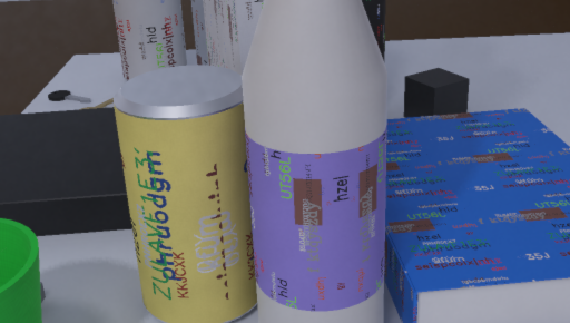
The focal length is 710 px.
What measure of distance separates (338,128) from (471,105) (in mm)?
378

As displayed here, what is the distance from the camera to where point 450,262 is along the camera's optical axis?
353 millimetres

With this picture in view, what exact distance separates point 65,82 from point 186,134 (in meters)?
0.46

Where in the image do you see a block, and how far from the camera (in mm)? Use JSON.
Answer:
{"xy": [435, 94], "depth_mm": 565}

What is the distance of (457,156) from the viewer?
459 millimetres

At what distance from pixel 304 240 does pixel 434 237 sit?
0.343ft

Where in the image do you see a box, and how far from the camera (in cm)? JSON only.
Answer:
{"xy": [40, 174], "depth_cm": 47.5}

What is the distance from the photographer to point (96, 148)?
0.51 m

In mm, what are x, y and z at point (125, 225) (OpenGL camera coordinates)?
(-102, -41, -455)

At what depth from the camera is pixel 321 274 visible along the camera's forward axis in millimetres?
302

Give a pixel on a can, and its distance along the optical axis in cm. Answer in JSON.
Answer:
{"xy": [188, 193], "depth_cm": 32.6}

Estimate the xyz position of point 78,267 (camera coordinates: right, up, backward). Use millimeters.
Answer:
(-122, -63, -419)

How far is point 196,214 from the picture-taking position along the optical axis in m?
0.33

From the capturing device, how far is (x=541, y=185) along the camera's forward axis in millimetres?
420

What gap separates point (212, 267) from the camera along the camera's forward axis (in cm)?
34.6

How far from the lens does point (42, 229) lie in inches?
17.75
